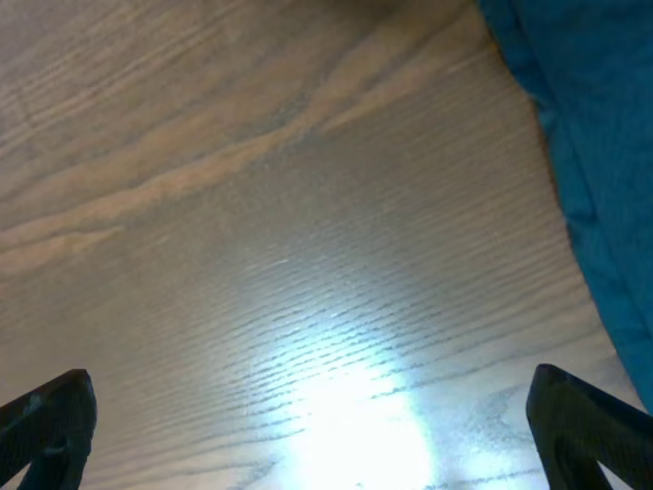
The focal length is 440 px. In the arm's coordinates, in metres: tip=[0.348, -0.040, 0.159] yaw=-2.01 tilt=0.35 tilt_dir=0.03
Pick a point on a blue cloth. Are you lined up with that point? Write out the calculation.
Blue cloth: at (627, 67)
Spot straight below the gripper: (355, 269)
Offset right in the image ~ 0.132 m
Offset up in the image ~ 0.107 m
Image right, in the arm's axes = (cos(yaw), sin(yaw)) = (cos(-2.01), sin(-2.01)) = (-0.425, -0.905)
Image up, in the arm's axes = (-sin(yaw), cos(yaw)) = (0.905, -0.425)
Move = offset right * image right + offset up * image up = 0.132 * (-0.425, -0.905) + 0.107 * (0.905, -0.425) = (0.041, -0.165) m
Goal = tip + move = (0.348, -0.040) + (0.041, -0.165) = (0.389, -0.205) m
Distance to move = sqrt(0.041**2 + (-0.165)**2) = 0.170 m
Lined up (within 0.02 m)? 0.170 >= 0.02, so no
